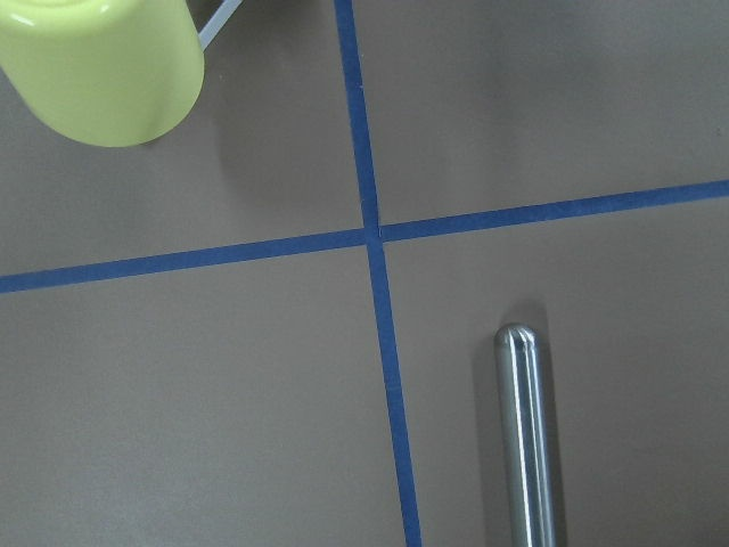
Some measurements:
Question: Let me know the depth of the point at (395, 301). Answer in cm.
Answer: 31.3 centimeters

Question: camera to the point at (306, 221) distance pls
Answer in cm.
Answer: 30.7 centimeters

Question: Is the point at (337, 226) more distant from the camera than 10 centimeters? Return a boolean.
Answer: true

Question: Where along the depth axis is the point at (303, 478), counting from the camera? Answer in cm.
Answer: 32.4 centimeters

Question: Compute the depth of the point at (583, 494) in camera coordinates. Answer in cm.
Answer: 32.8 centimeters

